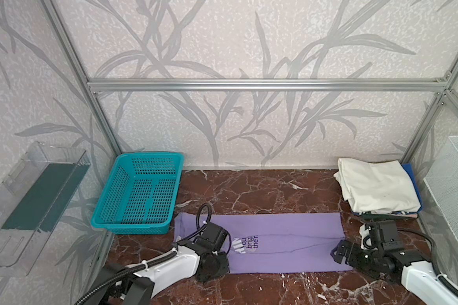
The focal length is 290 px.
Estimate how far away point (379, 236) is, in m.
0.702
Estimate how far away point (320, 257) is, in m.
1.011
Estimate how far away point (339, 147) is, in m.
1.219
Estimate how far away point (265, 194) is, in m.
1.159
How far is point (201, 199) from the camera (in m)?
1.142
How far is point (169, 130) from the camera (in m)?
1.140
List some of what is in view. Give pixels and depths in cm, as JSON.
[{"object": "teal plastic basket", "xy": [140, 196], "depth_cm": 114.3}, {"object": "folded cream t-shirt", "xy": [384, 186], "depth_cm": 106.1}, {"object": "folded blue t-shirt", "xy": [408, 166], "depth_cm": 121.2}]
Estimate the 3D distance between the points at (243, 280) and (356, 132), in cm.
72.7
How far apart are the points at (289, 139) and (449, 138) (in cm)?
55.4
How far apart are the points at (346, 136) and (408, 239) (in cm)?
45.5
